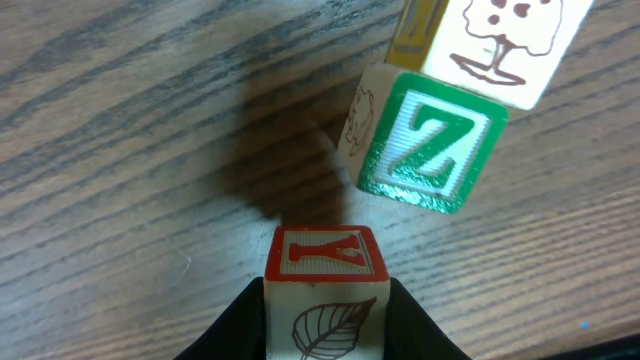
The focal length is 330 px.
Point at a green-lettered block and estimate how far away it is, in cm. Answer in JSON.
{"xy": [423, 130], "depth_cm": 7.6}
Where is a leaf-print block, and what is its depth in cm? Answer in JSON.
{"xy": [325, 274], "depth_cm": 8.1}
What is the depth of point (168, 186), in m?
0.107
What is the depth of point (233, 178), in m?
0.108
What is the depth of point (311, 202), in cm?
11.5
